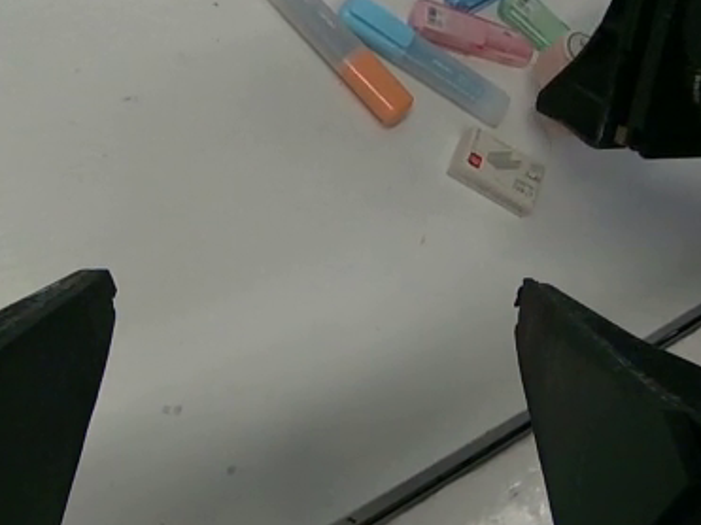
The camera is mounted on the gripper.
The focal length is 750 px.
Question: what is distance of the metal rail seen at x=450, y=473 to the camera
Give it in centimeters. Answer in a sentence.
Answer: The camera sees the metal rail seen at x=450, y=473 at a depth of 40.1 cm.

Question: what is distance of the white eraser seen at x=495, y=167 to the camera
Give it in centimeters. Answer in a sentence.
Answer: The camera sees the white eraser seen at x=495, y=167 at a depth of 43.3 cm.

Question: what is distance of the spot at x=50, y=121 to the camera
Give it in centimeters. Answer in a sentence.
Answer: The camera sees the spot at x=50, y=121 at a depth of 36.6 cm.

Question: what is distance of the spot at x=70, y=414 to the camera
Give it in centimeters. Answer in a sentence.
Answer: The camera sees the spot at x=70, y=414 at a depth of 12.9 cm.

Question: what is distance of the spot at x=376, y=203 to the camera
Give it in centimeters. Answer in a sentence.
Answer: The camera sees the spot at x=376, y=203 at a depth of 41.8 cm.

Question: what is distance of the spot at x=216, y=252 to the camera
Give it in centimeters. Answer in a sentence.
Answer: The camera sees the spot at x=216, y=252 at a depth of 38.1 cm.

